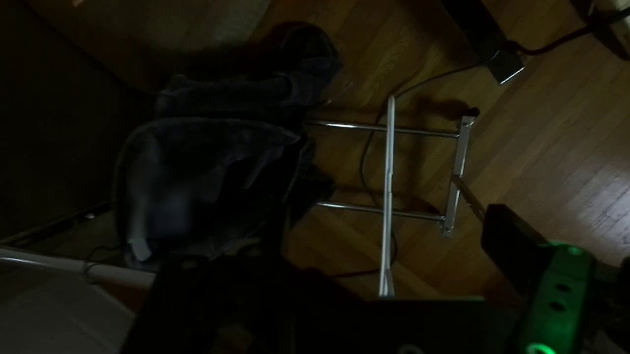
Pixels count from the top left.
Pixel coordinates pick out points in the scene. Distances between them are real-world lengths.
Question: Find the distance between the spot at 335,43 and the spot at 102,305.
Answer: roughly 137.3 cm

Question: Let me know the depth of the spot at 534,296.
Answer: roughly 9.0 cm

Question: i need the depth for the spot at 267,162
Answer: roughly 103.7 cm

